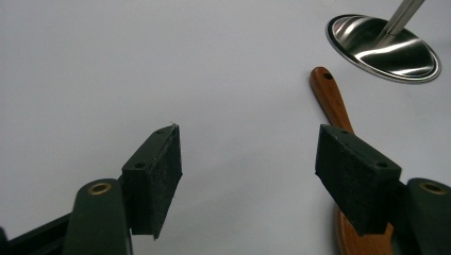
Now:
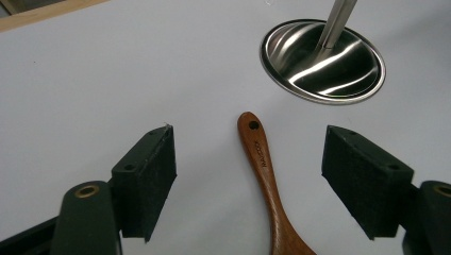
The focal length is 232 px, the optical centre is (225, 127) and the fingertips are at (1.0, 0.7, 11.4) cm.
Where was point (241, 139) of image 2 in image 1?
[315, 86]
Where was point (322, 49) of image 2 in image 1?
[387, 35]
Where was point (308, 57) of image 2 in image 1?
[374, 39]
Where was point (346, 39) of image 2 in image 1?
[407, 35]
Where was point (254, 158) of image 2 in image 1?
[329, 100]
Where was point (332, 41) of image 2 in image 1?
[396, 30]
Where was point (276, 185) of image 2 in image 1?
[349, 122]
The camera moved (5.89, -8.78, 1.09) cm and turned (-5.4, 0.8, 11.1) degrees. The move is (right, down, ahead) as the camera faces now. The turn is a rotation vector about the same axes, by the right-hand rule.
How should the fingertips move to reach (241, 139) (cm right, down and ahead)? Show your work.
In image 1: (315, 86)
Lens distortion: small
Without the rotation = (315, 86) rotated by (5.4, -0.8, -11.1) degrees = (302, 47)
Disparity in y = 47 - 139 = -92 px
Pixels from centre = 47 - 127 = -80 px
Depth = (focal length * move down - pixels from centre * move ahead) / disparity = (232 * (-8.78) - (-80) * 1.09) / (-92) = (-2036.96 - (-87.2)) / (-92) = -1949.76 / (-92) = 21.2 cm
Right of the camera = (x - centre x) * depth / focal length = (241 - 225) * 21.2 / 232 = 1.5 cm
Down from the camera = (y - centre y) * depth / focal length = (139 - 127) * 21.2 / 232 = 1.1 cm
Offset = (right, down, depth) - fingertips = (1.5, 1.1, 21.2) - (1.0, 0.7, 11.4) = (0.5, 0.4, 9.8) cm
If I closed now, would that point be between the fingertips? no
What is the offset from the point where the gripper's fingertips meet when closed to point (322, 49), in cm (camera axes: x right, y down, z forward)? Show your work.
In image 1: (387, 35)
Lens distortion: small
Without the rotation = (387, 35) rotated by (5.4, -0.8, -11.1) degrees = (366, -21)
Disparity in y = -21 - 49 = -70 px
Pixels from centre = -21 - 127 = -148 px
Depth = (focal length * move down - pixels from centre * move ahead) / disparity = (232 * (-8.78) - (-148) * 1.09) / (-70) = (-2036.96 - (-161.32)) / (-70) = -1875.64 / (-70) = 26.8 cm
Right of the camera ≈ 11.4 cm
Down from the camera ≈ -9.2 cm
Offset = (right, down, depth) - fingertips = (11.4, -9.2, 26.8) - (1.0, 0.7, 11.4) = (10.4, -9.9, 15.4) cm
If I closed now, would that point be between the fingertips? no
